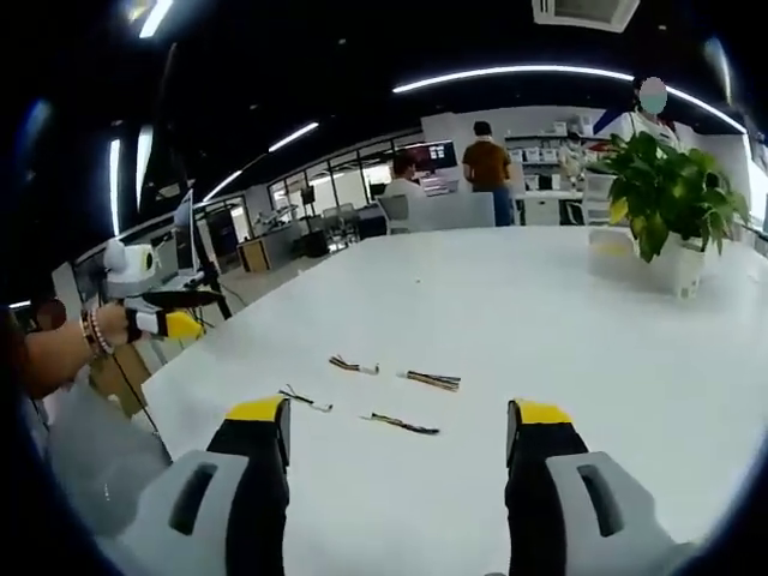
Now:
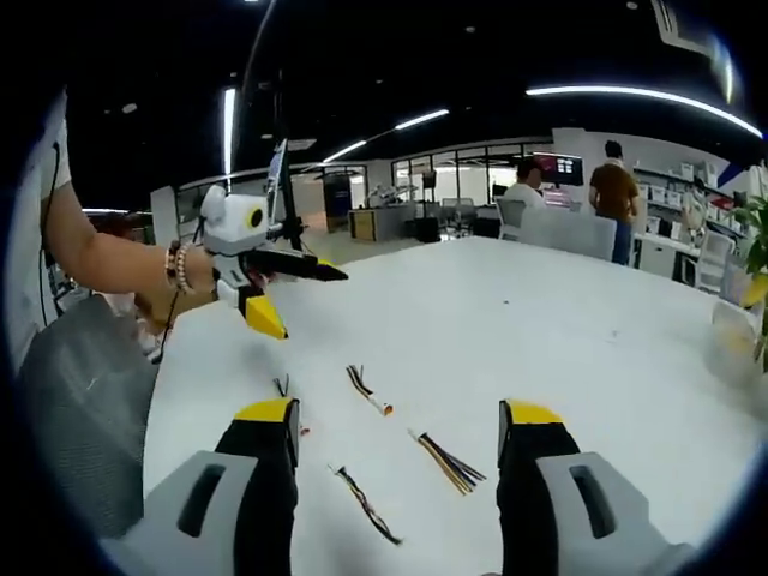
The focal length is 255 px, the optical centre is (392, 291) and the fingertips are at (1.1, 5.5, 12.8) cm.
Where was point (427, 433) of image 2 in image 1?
[411, 370]
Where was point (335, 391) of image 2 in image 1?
[330, 379]
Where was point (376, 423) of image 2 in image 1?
[370, 381]
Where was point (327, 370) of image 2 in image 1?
[313, 369]
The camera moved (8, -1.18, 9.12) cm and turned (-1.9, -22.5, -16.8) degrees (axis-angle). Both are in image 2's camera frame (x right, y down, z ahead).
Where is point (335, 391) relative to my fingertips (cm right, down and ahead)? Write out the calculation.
Match in image 1: (330, 379)
Lens distortion: small
Corrected for the turn = (330, 379) rotated by (1.9, 22.5, 16.8) degrees = (410, 361)
Parallax in x = 410 - 335 = 75 px
Pixels from centre = 410 - 392 = 18 px
Depth = (focal length * move right - pixels from centre * move ahead) / parallax = (255 * 8 - 18 * 9.12) / 75 = (2040 - 164.16) / 75 = 1875.84 / 75 = 25.0 cm
Right of the camera ≈ -6.1 cm
Down from the camera ≈ 10.6 cm
Offset = (right, down, depth) - fingertips = (-6.1, 10.6, 25.0) - (1.1, 5.5, 12.8) = (-7.2, 5.1, 12.2) cm
Between the fingers? no
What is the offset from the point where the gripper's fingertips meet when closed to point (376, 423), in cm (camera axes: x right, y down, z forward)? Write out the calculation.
Match in image 1: (370, 381)
Lens distortion: small
Corrected for the turn = (370, 381) rotated by (1.9, 22.5, 16.8) degrees = (446, 378)
Parallax in x = 446 - 376 = 70 px
Pixels from centre = 446 - 392 = 54 px
Depth = (focal length * move right - pixels from centre * move ahead) / parallax = (255 * 8 - 54 * 9.12) / 70 = (2040 - 492.48) / 70 = 1547.52 / 70 = 22.1 cm
Right of the camera ≈ -1.6 cm
Down from the camera ≈ 12.6 cm
Offset = (right, down, depth) - fingertips = (-1.6, 12.6, 22.1) - (1.1, 5.5, 12.8) = (-2.7, 7.1, 9.3) cm
Between the fingers? no
